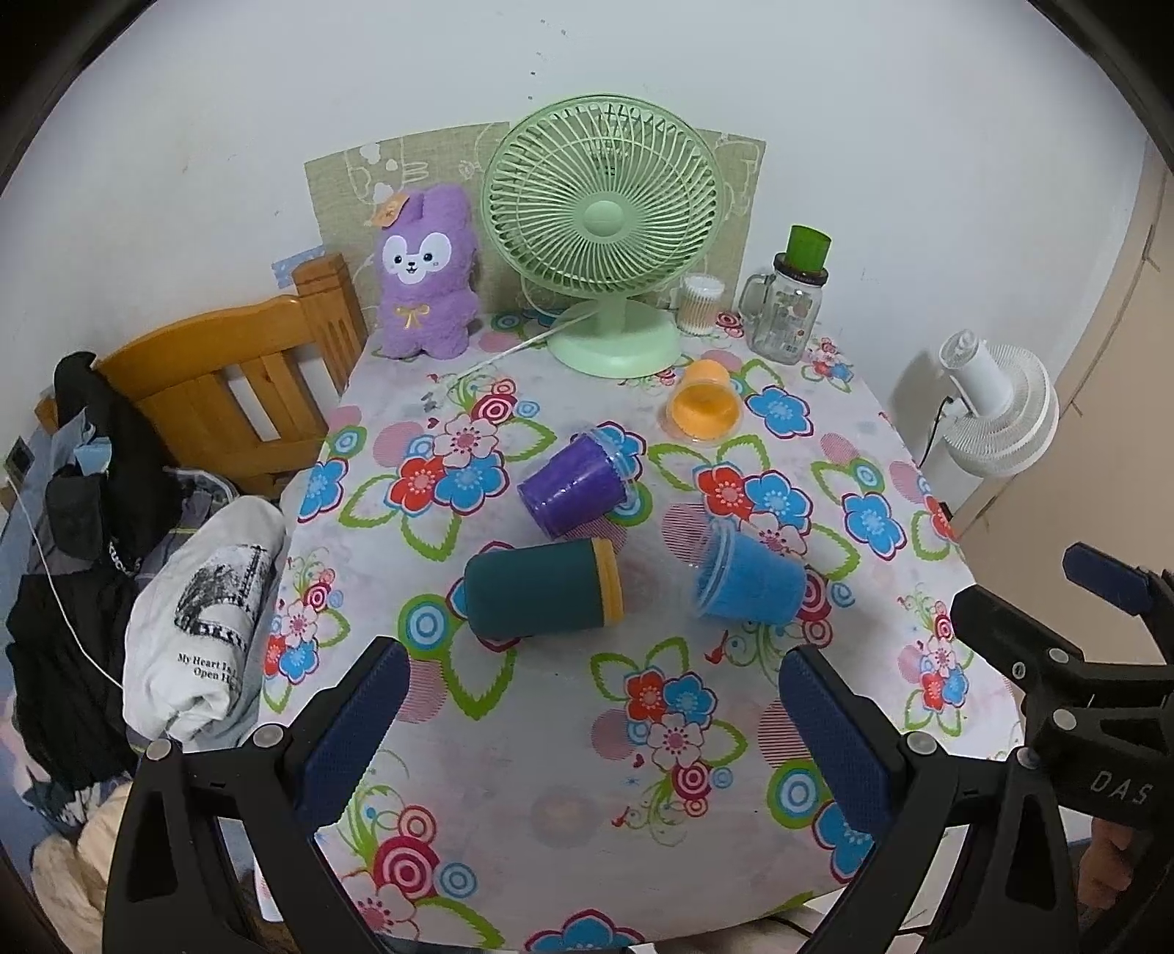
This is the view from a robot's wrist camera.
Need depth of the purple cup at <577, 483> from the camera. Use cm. Approximately 35.4 centimetres
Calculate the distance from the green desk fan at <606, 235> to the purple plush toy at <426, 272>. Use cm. Approximately 24.3 centimetres
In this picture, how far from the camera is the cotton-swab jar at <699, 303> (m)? Approximately 0.544 metres
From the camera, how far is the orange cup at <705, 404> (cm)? Approximately 47.6 centimetres
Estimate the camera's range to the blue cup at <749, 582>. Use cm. Approximately 30.2 centimetres
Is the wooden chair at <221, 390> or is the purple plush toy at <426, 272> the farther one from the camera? The wooden chair
